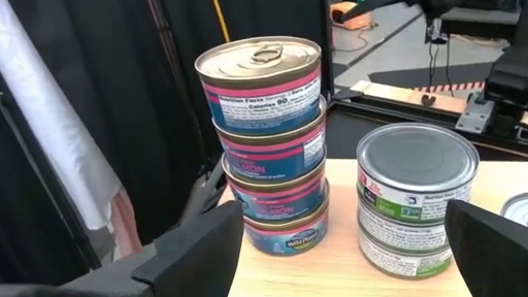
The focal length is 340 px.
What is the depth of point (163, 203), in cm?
157.7
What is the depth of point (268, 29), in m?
1.88
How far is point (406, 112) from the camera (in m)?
0.80
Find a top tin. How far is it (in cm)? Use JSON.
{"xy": [417, 157], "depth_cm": 25.0}
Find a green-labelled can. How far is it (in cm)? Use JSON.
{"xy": [413, 266], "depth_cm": 25.9}
